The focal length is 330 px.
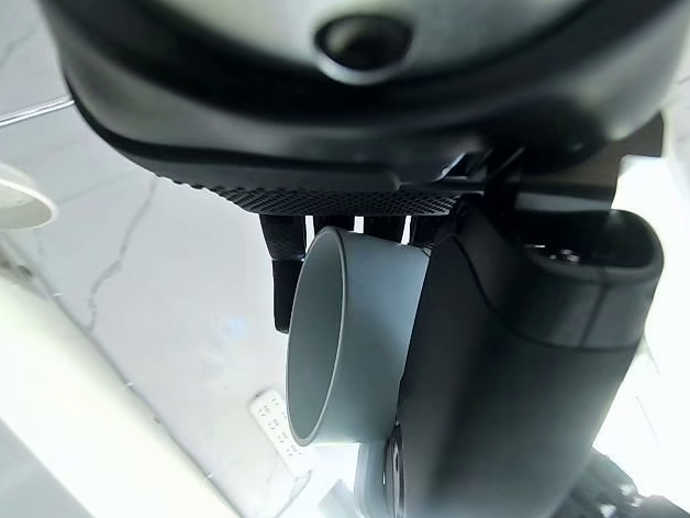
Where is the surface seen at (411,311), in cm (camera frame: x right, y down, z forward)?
(2.1, 1.7, 10.4)

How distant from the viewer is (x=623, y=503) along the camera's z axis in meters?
0.159

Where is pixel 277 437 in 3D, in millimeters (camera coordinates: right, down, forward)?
(-149, 396, 734)

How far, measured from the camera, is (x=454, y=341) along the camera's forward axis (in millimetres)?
66

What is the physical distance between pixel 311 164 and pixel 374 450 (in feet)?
0.286

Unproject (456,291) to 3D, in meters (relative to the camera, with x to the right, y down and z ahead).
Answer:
(0.023, 0.007, 0.066)

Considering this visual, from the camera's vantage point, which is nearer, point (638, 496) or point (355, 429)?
point (355, 429)

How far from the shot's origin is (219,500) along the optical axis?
0.521m

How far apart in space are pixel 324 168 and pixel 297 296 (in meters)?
0.096

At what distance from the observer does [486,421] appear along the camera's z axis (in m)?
0.064

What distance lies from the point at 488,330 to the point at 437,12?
0.160ft

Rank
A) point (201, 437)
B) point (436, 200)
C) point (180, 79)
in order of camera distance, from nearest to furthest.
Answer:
point (180, 79)
point (436, 200)
point (201, 437)

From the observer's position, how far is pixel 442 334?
0.070m

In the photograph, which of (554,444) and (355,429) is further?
(355,429)

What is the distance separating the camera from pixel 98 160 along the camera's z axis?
697 millimetres

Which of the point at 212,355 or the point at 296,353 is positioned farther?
the point at 212,355

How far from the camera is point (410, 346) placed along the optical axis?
3.37 inches

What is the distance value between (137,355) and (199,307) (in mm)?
140

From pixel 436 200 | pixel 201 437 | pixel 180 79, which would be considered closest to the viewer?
pixel 180 79

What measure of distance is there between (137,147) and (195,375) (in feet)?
2.410

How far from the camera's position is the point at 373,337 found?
0.101 m

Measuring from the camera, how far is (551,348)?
55 mm
